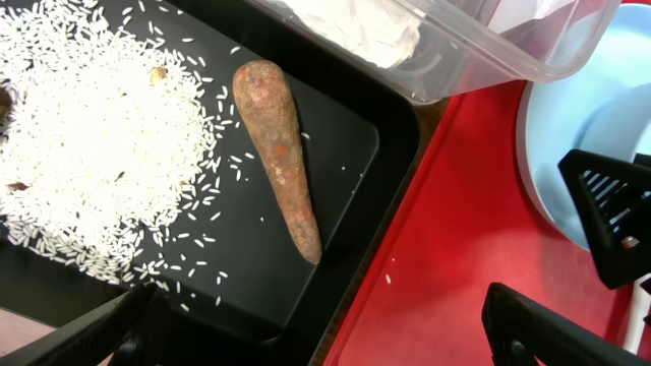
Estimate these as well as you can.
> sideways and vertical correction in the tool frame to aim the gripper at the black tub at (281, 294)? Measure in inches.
Move 1.1 inches left and 3.5 inches down.
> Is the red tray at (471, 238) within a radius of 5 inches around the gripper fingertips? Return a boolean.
False
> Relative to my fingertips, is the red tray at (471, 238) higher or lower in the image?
The red tray at (471, 238) is higher in the image.
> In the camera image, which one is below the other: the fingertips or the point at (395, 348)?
In the camera image, the point at (395, 348) is below the fingertips.
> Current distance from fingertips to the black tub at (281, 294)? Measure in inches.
Something like 5.1 inches.
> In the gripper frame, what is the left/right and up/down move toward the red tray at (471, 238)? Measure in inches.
You'd move 4.2 inches right and 2.8 inches down.
